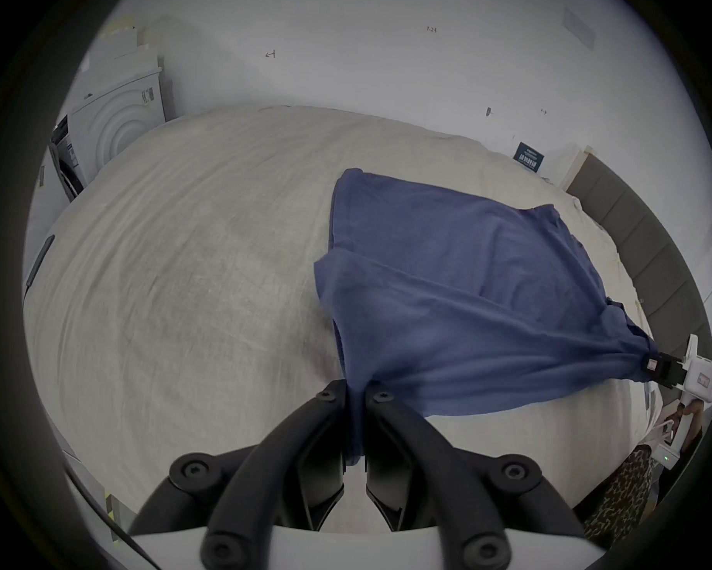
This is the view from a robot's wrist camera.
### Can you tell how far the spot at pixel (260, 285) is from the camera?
198 mm

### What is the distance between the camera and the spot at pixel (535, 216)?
354 mm

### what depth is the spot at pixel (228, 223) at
236 mm

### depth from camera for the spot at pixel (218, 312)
176 mm

